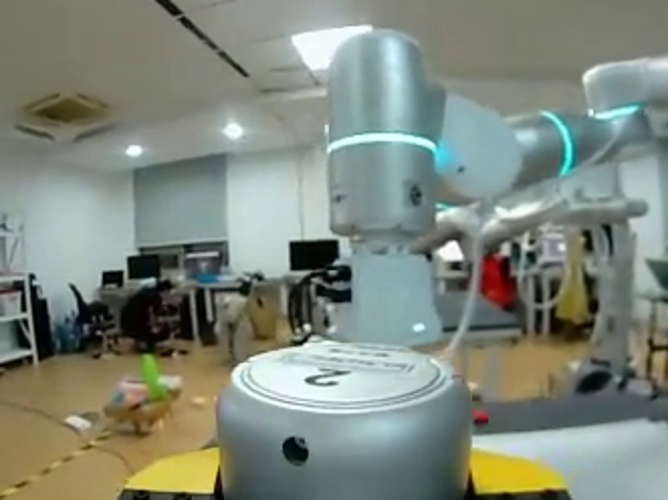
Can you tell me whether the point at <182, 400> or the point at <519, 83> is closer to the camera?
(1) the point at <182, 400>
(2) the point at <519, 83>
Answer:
(1)
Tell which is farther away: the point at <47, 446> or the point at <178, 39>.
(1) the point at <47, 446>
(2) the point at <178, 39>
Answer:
(2)
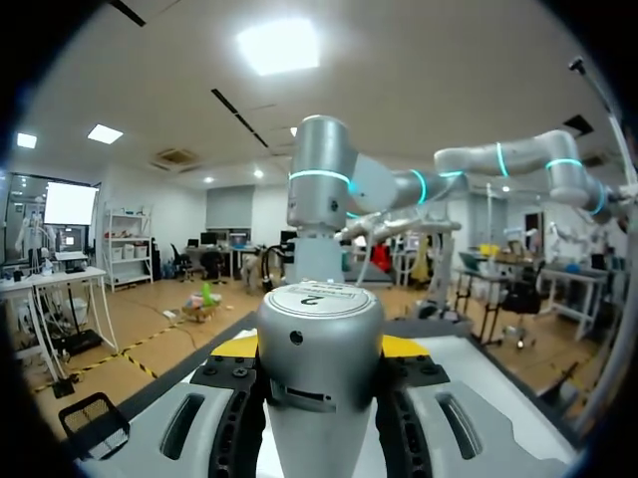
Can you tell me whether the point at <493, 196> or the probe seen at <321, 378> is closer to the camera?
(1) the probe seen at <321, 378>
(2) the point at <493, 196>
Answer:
(1)
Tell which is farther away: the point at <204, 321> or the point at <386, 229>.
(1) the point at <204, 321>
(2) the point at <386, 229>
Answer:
(1)
